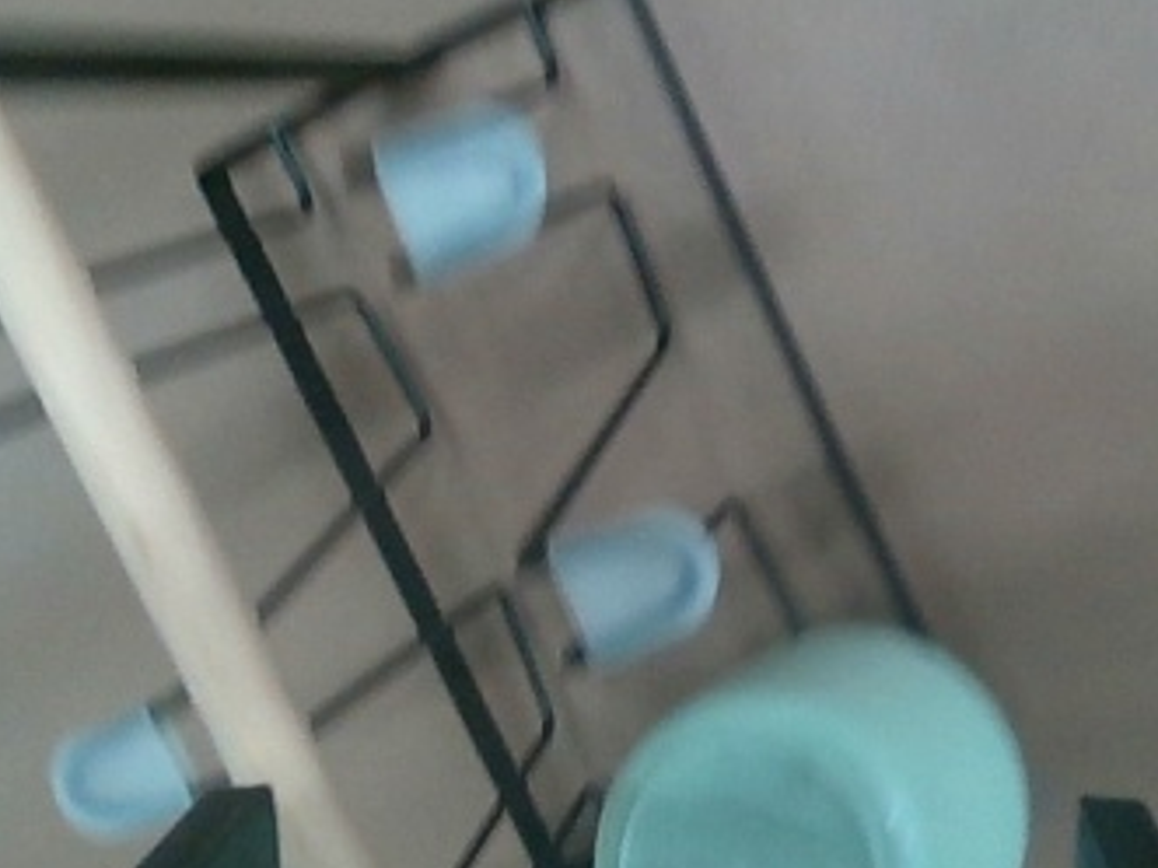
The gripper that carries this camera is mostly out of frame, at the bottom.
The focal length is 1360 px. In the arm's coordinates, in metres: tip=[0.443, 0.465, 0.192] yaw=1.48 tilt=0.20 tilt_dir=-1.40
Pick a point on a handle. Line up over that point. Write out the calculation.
Handle: pixel (180, 537)
Going straight down, the gripper lands at: (874, 437)
Offset right in the picture ≈ -0.077 m
Offset up in the picture ≈ 0.027 m, after correcting for the viewing angle (in raw pixels, the point is below the landing spot)
Picture right, in the arm's axes = (cos(yaw), sin(yaw)) = (cos(1.48), sin(1.48)) = (0.091, 0.996)
Picture up, in the arm's axes = (-sin(yaw), cos(yaw)) = (-0.996, 0.091)
Move = offset right × picture right + offset up × picture up = -0.077 × (0.091, 0.996) + 0.027 × (-0.996, 0.091) = (-0.034, -0.074) m
Goal = tip + move = (0.443, 0.465) + (-0.034, -0.074) = (0.409, 0.391) m
Length of the move = √((-0.034)² + (-0.074)²) = 0.081 m
Lined up before the move (within 0.02 m)? 0.081 ≥ 0.02, so no
